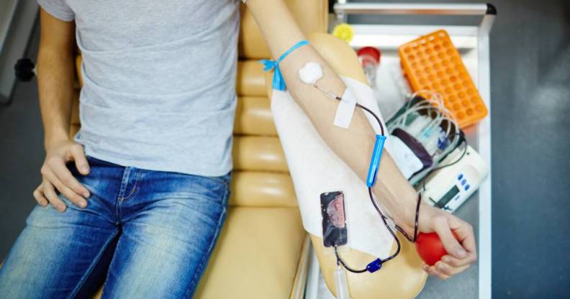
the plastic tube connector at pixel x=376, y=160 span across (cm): 2
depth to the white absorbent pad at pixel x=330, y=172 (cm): 144
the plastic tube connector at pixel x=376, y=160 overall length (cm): 13
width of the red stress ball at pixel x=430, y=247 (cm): 7
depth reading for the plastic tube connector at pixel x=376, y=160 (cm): 135
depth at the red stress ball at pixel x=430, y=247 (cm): 127
